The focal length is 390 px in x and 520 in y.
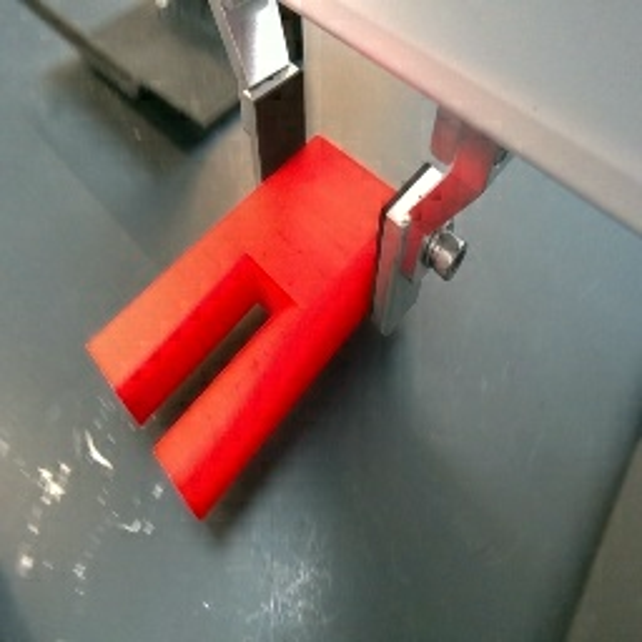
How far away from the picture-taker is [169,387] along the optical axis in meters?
0.123

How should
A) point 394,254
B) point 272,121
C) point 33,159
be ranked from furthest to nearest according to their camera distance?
point 33,159 → point 272,121 → point 394,254

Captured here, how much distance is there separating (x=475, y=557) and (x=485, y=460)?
24mm

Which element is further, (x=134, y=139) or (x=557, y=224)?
(x=134, y=139)

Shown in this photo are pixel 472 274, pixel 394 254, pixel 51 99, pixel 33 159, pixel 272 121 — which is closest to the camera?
pixel 394 254

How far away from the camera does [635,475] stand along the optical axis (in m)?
0.112

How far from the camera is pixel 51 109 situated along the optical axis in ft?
0.739

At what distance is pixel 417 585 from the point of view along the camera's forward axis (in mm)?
111

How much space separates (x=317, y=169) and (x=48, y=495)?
0.123m

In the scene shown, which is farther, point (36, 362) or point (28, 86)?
point (28, 86)

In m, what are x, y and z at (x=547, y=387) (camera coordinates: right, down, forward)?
(0.082, 0.018, 0.137)

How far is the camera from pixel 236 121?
0.694ft

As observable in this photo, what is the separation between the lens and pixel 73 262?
0.172 metres

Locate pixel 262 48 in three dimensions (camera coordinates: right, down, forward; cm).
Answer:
(-1.7, -6.7, 12.7)

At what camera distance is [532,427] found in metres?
0.130

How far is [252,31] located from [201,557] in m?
0.124

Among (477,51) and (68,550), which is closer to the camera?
(477,51)

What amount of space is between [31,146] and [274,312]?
0.579 ft

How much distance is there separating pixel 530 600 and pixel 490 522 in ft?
0.057

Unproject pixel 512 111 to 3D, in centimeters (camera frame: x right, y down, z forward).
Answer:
(3.5, -2.7, 6.8)

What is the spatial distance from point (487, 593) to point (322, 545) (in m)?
0.048

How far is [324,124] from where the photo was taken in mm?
208

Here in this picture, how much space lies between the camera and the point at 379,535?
118 millimetres
